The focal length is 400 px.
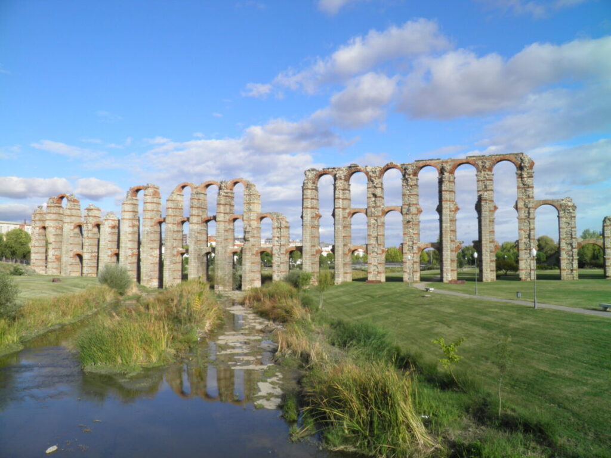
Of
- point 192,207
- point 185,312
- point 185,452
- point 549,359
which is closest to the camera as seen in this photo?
point 185,452

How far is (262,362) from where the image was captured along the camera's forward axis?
15.2 m

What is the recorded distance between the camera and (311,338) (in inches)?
659

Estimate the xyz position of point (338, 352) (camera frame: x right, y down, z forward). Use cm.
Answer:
(119, 445, 1450)

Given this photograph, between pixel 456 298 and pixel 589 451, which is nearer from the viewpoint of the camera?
pixel 589 451

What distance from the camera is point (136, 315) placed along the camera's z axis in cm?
1830

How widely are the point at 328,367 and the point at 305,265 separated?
110 ft

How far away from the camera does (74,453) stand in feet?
27.0

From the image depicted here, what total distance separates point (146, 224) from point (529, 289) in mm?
41813

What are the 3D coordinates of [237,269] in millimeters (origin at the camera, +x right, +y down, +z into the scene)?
(-8911, 5253, 52594)

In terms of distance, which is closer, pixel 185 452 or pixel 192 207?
pixel 185 452

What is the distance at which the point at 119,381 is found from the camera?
41.7 ft

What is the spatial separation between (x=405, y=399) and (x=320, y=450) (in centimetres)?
215

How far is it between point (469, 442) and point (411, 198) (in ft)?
116

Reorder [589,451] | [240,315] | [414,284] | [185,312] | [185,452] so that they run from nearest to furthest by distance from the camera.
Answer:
[589,451]
[185,452]
[185,312]
[240,315]
[414,284]

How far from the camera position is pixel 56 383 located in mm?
12289

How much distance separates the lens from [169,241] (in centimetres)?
4953

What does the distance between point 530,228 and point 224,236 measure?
107ft

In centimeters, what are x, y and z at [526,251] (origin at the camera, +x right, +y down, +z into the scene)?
(2121, 220, 3869)

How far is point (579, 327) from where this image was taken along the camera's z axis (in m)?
13.0

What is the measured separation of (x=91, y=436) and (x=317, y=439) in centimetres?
504

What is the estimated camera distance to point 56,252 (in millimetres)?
56156

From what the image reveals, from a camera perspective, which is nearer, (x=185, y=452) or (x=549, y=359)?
(x=185, y=452)
